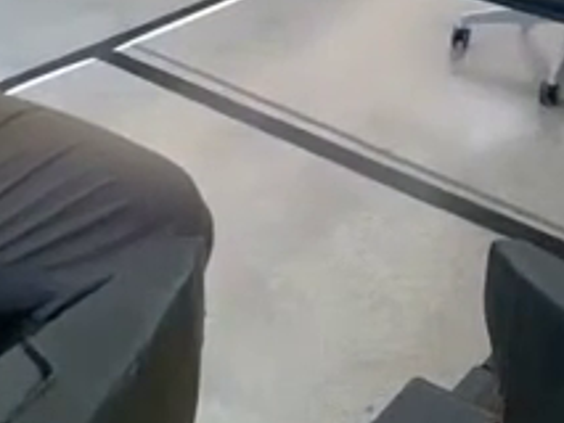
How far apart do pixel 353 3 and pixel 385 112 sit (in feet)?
2.327

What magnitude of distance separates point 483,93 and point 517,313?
2.242 metres

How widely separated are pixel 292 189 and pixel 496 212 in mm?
432

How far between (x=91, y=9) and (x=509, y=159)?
136.8cm

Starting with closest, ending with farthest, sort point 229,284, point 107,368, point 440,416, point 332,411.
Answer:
point 107,368, point 440,416, point 332,411, point 229,284

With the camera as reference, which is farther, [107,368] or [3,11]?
[3,11]

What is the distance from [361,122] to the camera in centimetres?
209.2

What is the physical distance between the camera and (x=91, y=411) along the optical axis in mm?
65

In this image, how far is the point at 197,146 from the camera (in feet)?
6.474

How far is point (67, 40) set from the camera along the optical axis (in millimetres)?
2396

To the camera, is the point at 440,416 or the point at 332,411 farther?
the point at 332,411

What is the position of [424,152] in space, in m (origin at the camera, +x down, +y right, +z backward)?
(-0.142, 0.333, -2.003)

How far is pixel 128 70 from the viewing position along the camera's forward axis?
227.8 centimetres

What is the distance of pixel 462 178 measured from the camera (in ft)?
6.280

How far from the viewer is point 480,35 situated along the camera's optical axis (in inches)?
101.02

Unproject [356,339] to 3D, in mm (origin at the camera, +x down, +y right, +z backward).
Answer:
(215, 126, -1486)

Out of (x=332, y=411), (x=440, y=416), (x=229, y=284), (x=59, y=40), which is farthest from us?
(x=59, y=40)

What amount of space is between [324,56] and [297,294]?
1.014 m

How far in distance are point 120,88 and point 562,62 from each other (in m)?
1.191

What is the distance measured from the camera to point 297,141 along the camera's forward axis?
2008mm

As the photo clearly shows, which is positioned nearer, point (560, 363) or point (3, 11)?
point (560, 363)

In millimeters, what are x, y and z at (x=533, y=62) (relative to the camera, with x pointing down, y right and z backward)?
(-429, 718, -2425)

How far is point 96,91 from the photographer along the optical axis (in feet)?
7.108
